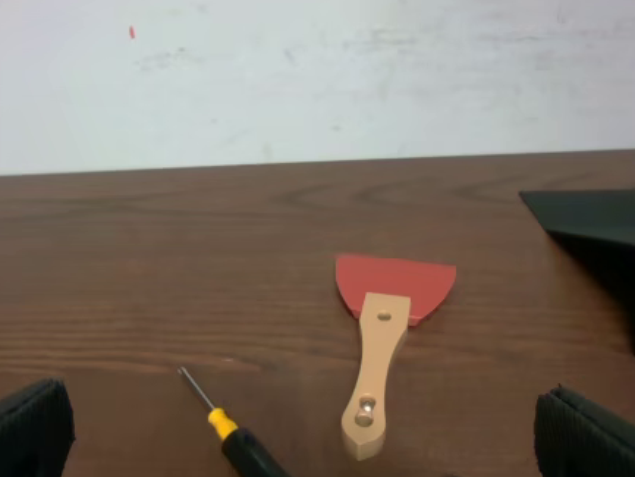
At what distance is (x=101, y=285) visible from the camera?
1.349ft

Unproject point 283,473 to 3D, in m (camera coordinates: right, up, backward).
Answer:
(-0.018, -0.122, -0.244)

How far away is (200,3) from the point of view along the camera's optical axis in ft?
1.733

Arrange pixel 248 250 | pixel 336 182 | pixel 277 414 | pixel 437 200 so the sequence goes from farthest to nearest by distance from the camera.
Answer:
1. pixel 336 182
2. pixel 437 200
3. pixel 248 250
4. pixel 277 414

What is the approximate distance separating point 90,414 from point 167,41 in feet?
1.392

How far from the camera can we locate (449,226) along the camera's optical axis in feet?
1.545

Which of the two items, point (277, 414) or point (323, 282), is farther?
point (323, 282)

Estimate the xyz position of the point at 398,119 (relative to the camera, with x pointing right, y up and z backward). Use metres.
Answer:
(0.099, 0.146, -0.590)

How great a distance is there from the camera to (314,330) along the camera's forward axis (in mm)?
352

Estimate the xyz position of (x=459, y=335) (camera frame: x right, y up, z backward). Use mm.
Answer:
(102, -70, -343)

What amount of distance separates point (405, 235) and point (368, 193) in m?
0.096

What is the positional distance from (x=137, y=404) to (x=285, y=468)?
0.108 m

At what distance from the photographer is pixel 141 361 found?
33.2cm

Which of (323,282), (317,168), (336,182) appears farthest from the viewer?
(317,168)

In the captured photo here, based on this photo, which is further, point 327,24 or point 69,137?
point 69,137

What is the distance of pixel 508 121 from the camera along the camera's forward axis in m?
0.591

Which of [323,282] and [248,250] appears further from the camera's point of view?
[248,250]

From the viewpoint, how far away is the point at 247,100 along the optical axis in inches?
22.85

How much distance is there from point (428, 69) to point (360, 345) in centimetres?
36.6

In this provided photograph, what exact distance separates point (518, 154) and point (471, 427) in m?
0.429

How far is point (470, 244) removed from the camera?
0.442 meters

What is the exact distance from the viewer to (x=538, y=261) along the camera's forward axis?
1.362 ft

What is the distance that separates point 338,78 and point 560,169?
284 mm
